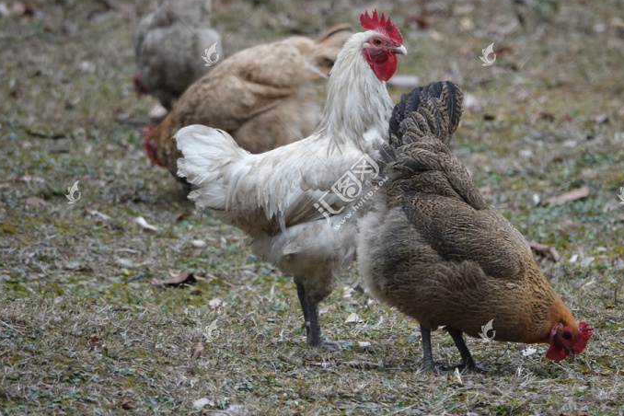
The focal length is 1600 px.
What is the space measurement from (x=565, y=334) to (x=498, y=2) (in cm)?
1380

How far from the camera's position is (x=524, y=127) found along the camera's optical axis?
15385 mm

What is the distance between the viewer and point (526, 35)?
19609 millimetres

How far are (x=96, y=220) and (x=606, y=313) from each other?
4105mm

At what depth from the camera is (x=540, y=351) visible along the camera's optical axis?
856cm

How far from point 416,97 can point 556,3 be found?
40.3 ft

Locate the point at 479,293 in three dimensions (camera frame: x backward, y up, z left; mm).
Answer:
(-7515, -400, -785)

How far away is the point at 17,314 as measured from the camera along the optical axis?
312 inches

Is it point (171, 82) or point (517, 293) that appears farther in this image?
point (171, 82)

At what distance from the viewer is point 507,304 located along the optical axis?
24.7ft

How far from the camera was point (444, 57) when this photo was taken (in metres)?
18.5

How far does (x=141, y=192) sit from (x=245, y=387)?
5834mm

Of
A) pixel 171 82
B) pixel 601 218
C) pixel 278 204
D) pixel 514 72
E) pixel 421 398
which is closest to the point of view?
pixel 421 398

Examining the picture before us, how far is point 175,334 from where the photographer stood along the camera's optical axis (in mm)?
8386

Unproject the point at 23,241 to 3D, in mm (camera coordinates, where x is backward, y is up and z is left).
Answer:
(-10387, -217, 1862)

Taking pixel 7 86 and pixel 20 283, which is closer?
pixel 20 283

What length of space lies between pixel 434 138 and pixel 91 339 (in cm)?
206

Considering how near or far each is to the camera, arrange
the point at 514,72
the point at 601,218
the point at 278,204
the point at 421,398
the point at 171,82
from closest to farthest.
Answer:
the point at 421,398 → the point at 278,204 → the point at 601,218 → the point at 171,82 → the point at 514,72

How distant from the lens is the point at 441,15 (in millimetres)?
20769

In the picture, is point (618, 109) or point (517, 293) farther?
point (618, 109)

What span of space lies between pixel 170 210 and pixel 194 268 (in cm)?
186

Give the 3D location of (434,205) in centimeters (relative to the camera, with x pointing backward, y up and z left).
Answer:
(-785, 1, -60)

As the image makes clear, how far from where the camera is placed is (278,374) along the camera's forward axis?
25.3 feet
